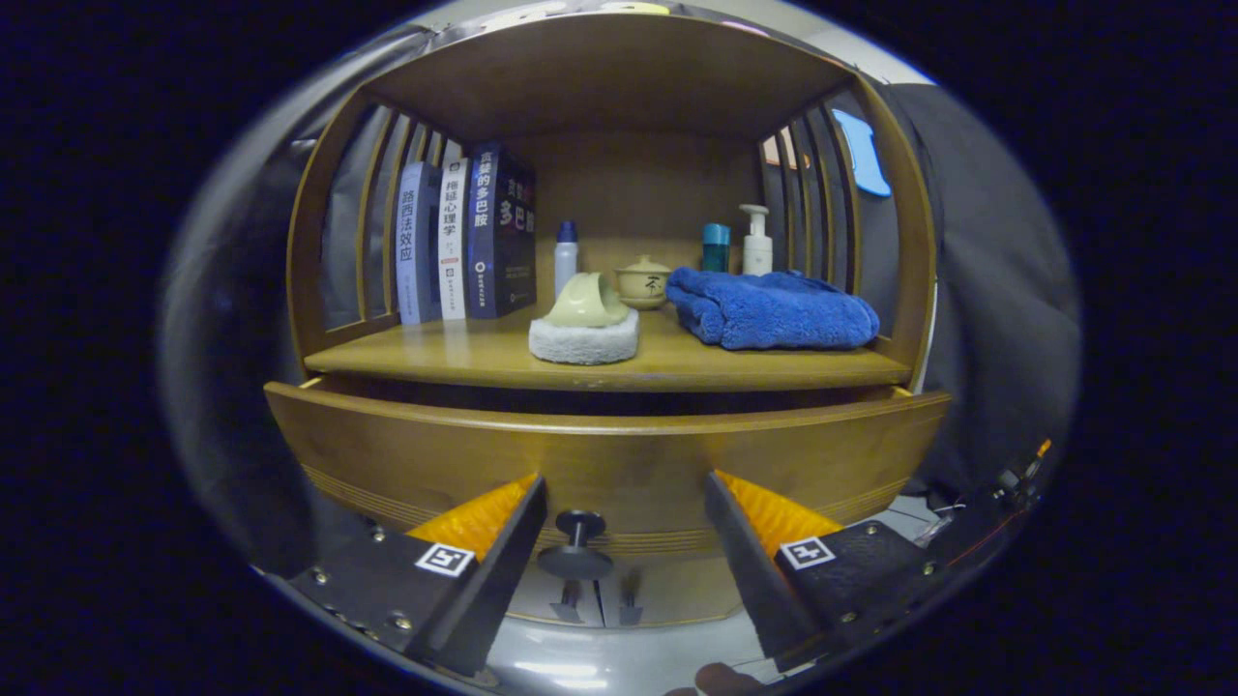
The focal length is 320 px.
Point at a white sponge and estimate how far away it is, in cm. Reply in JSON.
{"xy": [561, 344], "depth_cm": 19.6}
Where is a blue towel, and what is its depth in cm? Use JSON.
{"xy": [776, 310], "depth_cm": 21.3}
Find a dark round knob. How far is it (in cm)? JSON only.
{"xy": [569, 562], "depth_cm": 10.3}
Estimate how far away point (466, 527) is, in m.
0.09
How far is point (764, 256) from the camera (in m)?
0.41
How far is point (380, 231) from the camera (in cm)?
27.3
